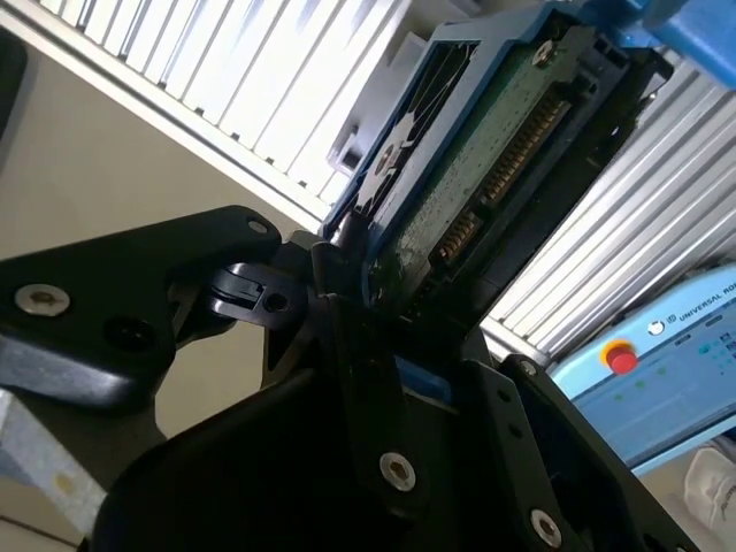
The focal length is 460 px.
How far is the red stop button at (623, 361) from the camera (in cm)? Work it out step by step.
Actual span ~ 3.1 cm
Opposite edges: (610, 349), (632, 370)
Apparent span = sqrt((632 - 610)**2 + (370 - 349)**2) = 30 px
Depth = focal length * actual span / apparent span = 460 * 3.1 / 30 = 47.5 cm
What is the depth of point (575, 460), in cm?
9.8
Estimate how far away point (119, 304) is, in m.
0.073
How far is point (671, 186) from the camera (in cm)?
45.7
